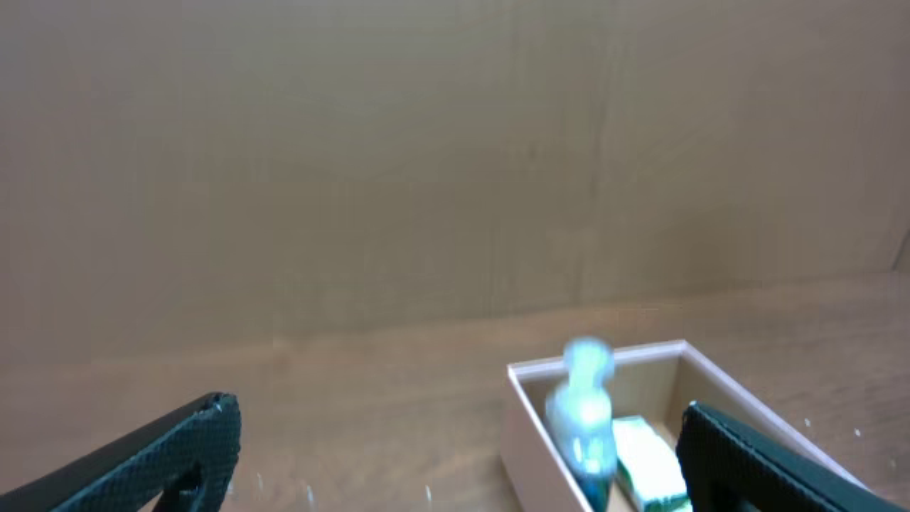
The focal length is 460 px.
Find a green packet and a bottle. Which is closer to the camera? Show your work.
Green packet: at (649, 474), depth ≈ 39.4 cm
Bottle: at (579, 406), depth ≈ 33.0 cm
Depths: 33.0 < 39.4
Closer: bottle
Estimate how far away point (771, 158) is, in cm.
70.4
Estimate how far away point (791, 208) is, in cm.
75.2
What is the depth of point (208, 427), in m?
0.08
